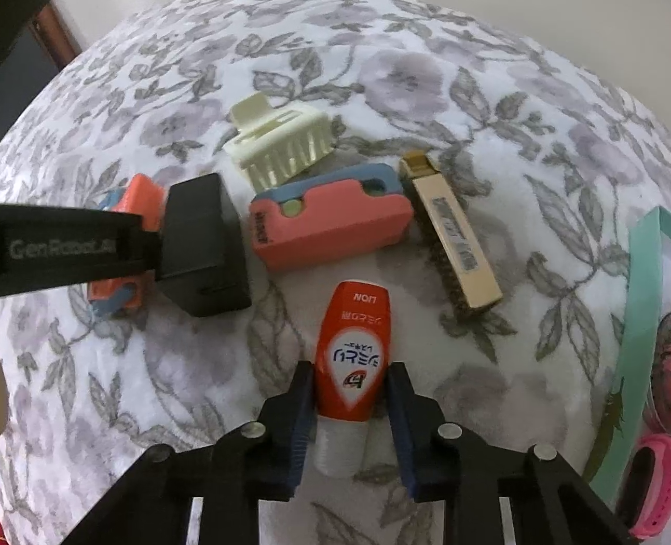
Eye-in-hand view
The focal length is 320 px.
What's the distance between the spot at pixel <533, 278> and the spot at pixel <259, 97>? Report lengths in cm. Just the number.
17.1
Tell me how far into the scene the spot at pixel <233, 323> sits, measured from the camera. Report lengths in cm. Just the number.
13.9
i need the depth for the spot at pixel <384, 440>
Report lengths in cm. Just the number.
11.4
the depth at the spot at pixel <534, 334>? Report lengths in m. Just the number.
0.123
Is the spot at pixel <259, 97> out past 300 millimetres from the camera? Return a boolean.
false
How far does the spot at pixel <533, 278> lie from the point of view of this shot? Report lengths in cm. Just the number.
13.2
